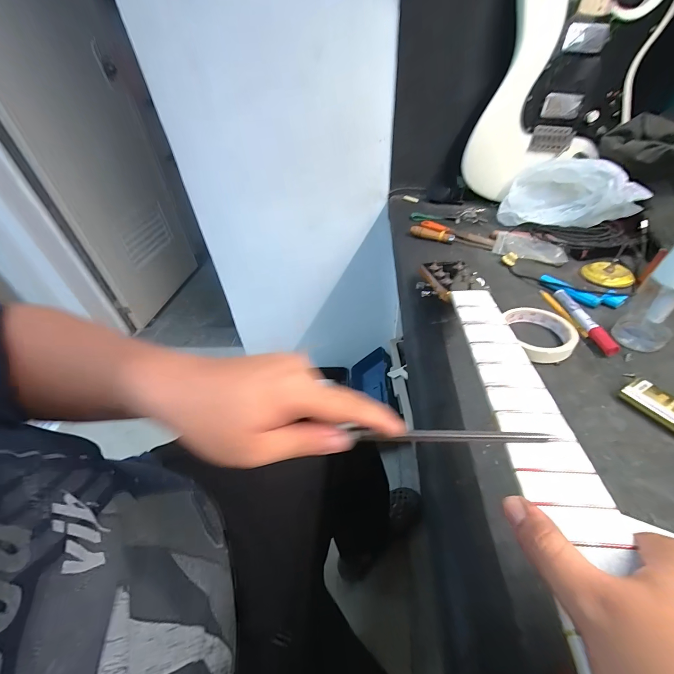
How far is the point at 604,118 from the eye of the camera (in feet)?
2.07

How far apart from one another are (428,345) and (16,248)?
1.48 metres

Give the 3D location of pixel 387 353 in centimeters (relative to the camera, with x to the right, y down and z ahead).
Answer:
(19.7, 6.4, 121.7)

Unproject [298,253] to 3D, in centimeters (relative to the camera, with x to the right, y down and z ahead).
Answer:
(-22.6, -48.7, 180.0)

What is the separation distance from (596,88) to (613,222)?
10.78 inches

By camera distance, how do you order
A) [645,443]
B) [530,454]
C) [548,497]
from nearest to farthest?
[548,497] < [530,454] < [645,443]

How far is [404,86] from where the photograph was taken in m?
0.74

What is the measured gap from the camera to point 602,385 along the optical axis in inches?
14.41

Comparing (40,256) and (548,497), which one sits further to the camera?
(40,256)

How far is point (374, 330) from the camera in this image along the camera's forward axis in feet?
3.94

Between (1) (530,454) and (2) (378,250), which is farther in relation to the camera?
(2) (378,250)

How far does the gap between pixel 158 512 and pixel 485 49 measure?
1.02 meters

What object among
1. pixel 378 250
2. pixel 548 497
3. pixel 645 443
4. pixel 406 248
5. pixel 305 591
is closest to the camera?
pixel 548 497

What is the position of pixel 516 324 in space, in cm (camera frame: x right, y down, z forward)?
(26.6, -1.8, 45.8)

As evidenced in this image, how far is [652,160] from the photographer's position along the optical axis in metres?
0.55

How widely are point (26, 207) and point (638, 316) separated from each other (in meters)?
1.70

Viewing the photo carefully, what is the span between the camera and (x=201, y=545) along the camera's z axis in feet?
1.07

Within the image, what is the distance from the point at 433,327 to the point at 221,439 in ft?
1.23

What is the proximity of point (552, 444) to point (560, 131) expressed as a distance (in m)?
0.74

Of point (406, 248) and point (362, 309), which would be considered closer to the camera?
point (406, 248)

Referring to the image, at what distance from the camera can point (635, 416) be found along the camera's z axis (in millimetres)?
332

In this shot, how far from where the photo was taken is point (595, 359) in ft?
1.30

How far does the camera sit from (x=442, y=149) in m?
0.84
